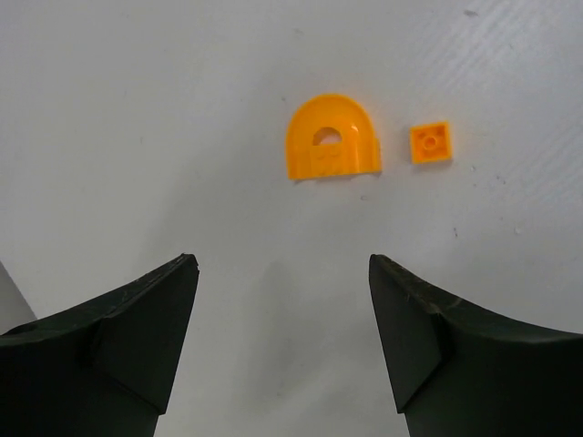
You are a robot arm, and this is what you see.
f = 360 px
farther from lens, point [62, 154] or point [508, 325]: point [62, 154]
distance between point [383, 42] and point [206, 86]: 10.7 cm
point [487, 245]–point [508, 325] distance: 9.4 cm
